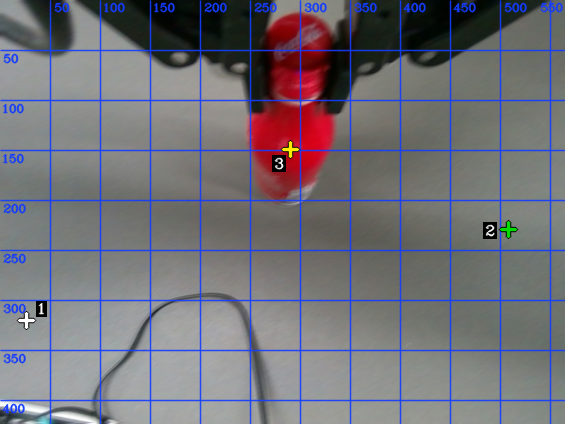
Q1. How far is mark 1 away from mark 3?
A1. 11.4 inches

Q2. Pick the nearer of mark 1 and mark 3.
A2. mark 3

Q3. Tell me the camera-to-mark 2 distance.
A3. 11.3 inches

